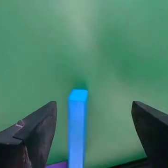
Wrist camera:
the blue bar at column 77, row 123 z distance from camera	13.4 centimeters.
gripper-frame vertical shift to the blue bar at column 77, row 123	Down 2.4 centimeters.
the blue bar at column 77, row 123 left-right offset	Left 1.7 centimeters.
